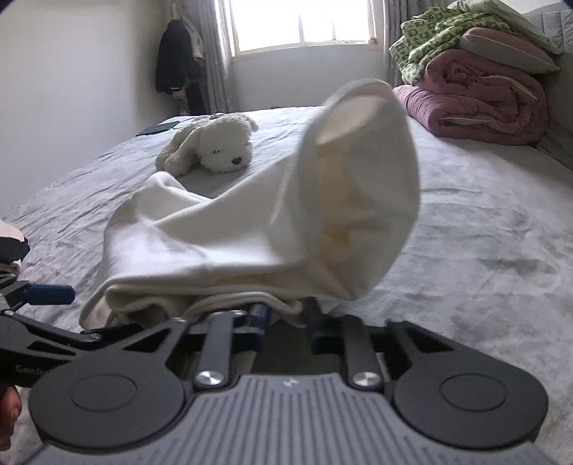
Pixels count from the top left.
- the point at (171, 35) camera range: 1.771m
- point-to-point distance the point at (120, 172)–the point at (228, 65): 2.042m
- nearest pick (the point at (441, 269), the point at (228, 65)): The point at (441, 269)
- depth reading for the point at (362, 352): 0.070m
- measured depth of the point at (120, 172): 0.693m
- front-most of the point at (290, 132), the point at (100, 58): The point at (290, 132)
